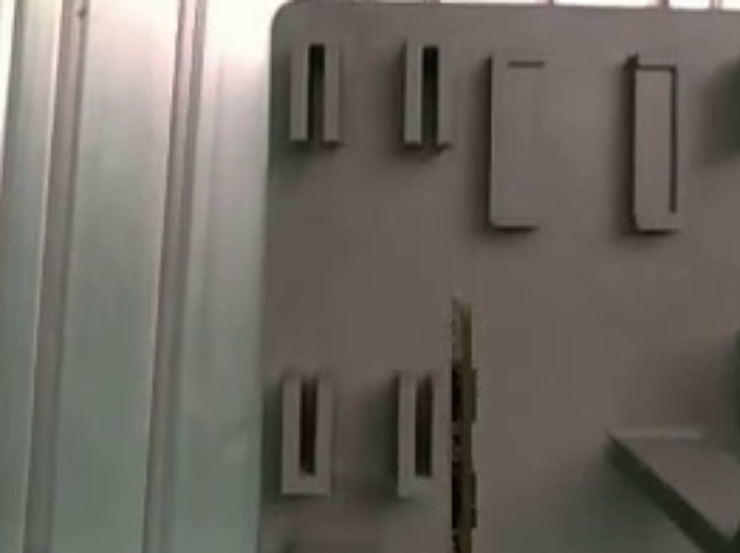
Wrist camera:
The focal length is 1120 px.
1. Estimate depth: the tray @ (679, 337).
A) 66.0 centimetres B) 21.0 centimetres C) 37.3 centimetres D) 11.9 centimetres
C) 37.3 centimetres
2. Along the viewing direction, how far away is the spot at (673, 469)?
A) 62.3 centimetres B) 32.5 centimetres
B) 32.5 centimetres
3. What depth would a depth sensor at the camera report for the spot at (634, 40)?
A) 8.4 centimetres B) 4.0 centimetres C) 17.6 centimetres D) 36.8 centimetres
D) 36.8 centimetres
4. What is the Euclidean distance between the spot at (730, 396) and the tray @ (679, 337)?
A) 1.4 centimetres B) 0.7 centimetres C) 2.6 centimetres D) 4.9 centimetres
C) 2.6 centimetres
